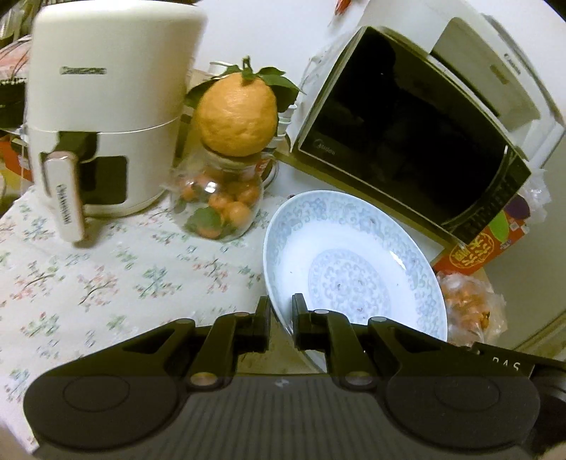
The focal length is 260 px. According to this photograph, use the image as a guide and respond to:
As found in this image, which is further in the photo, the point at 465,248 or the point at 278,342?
the point at 465,248

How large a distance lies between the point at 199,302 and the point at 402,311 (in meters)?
0.218

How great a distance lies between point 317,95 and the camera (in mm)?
355

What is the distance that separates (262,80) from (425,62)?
243 mm

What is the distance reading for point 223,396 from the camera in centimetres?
5.2

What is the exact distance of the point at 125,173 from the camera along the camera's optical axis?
0.267m

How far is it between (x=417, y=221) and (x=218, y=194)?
427mm

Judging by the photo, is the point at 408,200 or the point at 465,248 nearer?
the point at 408,200

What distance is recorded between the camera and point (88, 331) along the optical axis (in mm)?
209

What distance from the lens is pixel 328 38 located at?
0.503 metres

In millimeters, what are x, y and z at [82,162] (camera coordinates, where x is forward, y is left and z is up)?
(223, 222, 87)

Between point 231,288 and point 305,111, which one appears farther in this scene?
point 305,111

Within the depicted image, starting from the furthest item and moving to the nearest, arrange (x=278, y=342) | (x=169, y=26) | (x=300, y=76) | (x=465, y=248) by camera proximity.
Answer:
(x=465, y=248) → (x=300, y=76) → (x=278, y=342) → (x=169, y=26)

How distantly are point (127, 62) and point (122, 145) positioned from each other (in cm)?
9.5

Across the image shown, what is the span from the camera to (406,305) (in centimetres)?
20.2

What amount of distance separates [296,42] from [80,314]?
701 mm

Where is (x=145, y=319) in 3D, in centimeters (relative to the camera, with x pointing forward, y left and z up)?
(24.9, 14.6, -8.6)

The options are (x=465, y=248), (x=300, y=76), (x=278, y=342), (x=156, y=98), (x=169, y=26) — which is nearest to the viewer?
(x=169, y=26)

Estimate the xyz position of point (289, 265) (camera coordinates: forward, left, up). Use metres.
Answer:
(0.183, -0.006, -0.018)

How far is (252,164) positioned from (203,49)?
511 mm

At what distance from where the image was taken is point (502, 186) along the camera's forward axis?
372mm

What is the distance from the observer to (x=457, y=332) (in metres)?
0.562

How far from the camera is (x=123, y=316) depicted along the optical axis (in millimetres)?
239
